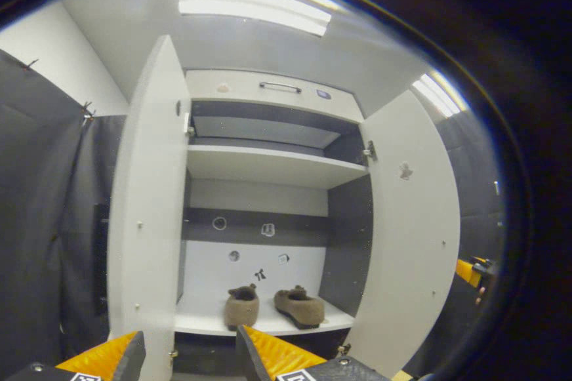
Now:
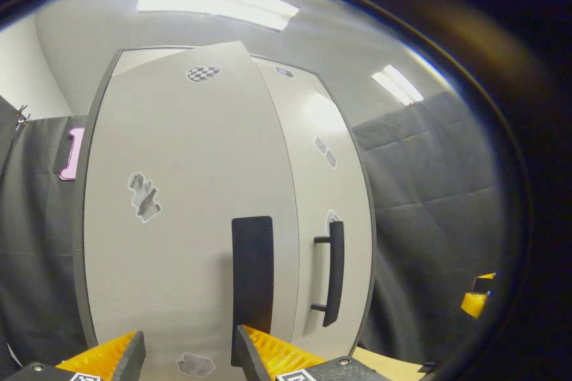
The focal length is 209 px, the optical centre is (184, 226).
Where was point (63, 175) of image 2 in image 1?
hidden
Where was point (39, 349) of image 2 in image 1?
[88, 321]
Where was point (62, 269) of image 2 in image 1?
hidden
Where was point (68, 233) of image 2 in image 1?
hidden
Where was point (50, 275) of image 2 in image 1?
hidden
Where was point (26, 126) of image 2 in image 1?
[93, 122]
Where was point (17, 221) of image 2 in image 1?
[87, 206]
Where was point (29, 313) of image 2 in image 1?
[88, 286]
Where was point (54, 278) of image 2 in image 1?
hidden
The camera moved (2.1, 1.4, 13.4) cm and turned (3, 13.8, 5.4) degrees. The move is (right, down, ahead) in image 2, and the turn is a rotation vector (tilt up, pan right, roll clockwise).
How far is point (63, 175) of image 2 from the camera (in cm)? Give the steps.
Match in image 1: hidden, so can't triangulate
Depth by eye ≈ 88.1 cm
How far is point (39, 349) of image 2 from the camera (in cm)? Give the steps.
Match in image 1: (88, 321)
Lens distortion: too large to triangulate
Depth by eye ≈ 62.8 cm
